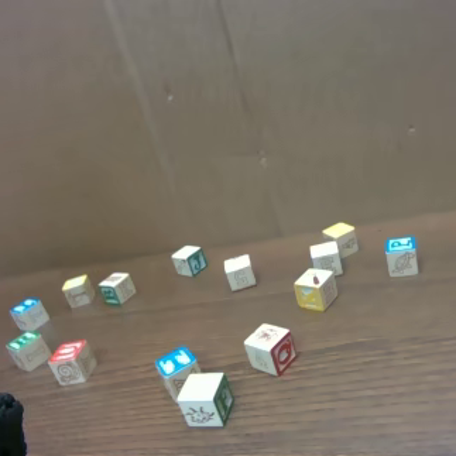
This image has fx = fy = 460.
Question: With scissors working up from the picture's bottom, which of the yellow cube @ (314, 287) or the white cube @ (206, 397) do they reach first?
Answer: The white cube.

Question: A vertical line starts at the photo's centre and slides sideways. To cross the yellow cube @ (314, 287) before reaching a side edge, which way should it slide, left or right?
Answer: Right.

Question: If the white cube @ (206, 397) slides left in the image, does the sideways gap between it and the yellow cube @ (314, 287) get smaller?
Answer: No.

